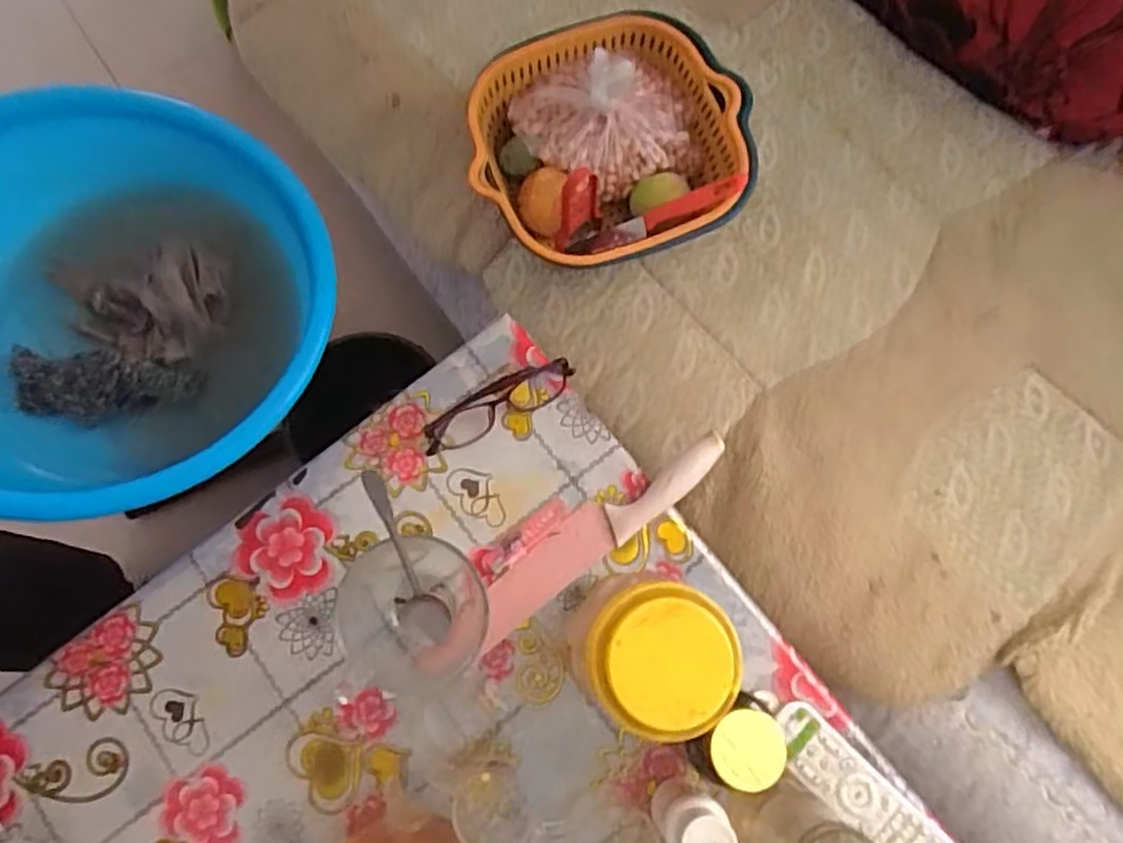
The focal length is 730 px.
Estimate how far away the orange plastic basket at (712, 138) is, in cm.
70.7
